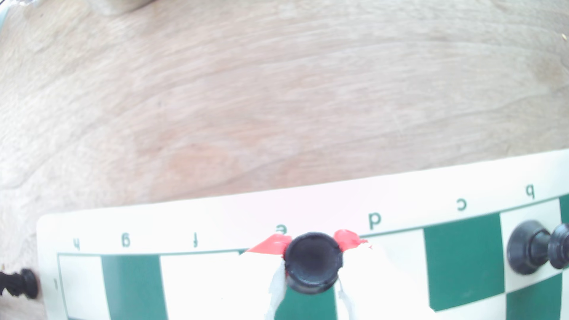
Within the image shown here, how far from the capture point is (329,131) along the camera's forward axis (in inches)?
5.93

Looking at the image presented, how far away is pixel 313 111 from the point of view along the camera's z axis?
0.503 ft

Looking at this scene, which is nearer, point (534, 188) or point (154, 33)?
point (534, 188)

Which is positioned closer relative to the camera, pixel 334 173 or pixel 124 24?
pixel 334 173

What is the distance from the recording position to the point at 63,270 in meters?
0.154

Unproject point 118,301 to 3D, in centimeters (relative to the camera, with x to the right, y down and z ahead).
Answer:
(-8.8, 6.5, 14.6)

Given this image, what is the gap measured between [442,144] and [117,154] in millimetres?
152

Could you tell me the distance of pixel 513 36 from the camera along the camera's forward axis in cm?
14.9

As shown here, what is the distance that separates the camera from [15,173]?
174mm

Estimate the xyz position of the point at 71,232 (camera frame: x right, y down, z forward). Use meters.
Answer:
(-0.122, 0.034, 0.157)

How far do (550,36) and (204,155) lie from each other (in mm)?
200

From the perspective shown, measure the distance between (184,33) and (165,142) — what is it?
0.060 meters

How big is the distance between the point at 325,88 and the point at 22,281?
209mm

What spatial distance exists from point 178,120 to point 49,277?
126mm

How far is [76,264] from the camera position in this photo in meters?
0.153

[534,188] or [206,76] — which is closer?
[534,188]

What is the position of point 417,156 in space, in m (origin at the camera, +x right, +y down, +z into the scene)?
(0.048, -0.005, 0.143)

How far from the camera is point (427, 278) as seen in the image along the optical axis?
132 mm

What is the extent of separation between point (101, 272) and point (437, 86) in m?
0.183

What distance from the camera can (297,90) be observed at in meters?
0.156

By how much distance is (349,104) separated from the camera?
152 millimetres
